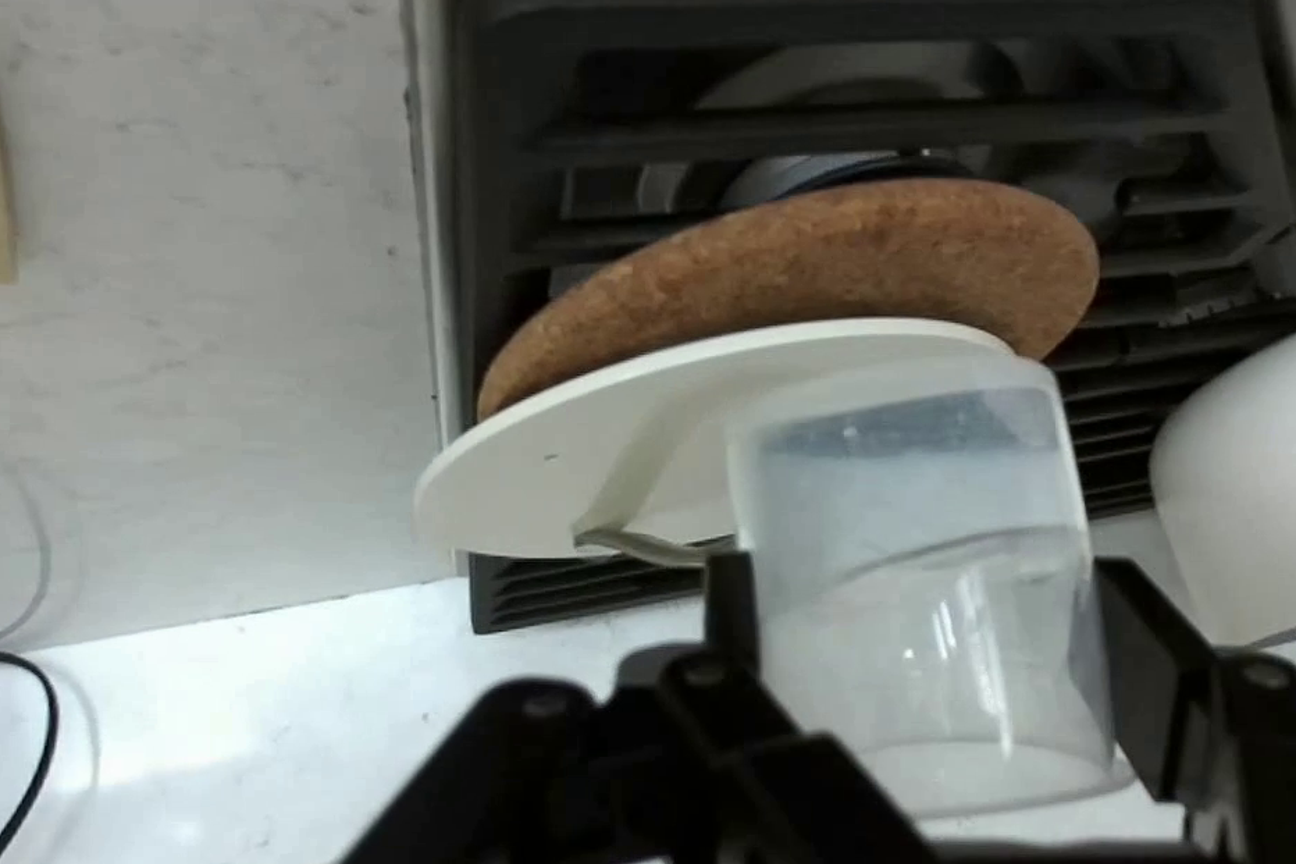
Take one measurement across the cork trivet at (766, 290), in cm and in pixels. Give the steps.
True size ≈ 14.5 cm
Edges: (534, 316), (1095, 255)
Size in the image = √((1095 − 534)² + (316 − 255)²) = 564 px
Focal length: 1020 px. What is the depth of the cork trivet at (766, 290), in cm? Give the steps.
Depth = focal length × true size ÷ size in the image = 1020 × 14.5 ÷ 564 = 26.2 cm
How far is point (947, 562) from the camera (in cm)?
14.6
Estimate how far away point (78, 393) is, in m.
0.330
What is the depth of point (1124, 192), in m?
0.264
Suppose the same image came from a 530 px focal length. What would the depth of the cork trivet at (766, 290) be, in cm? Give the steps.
Depth = focal length × true size ÷ size in the image = 530 × 14.5 ÷ 564 = 13.6 cm
